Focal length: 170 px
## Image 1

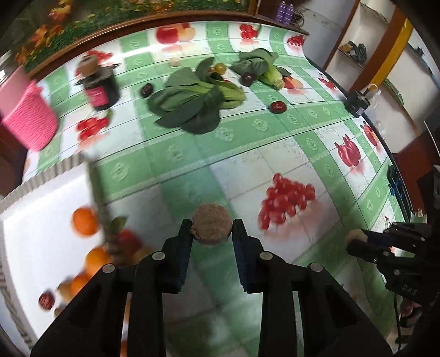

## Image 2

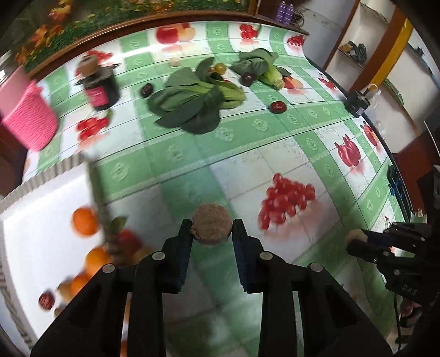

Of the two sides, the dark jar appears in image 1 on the left.
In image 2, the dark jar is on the left.
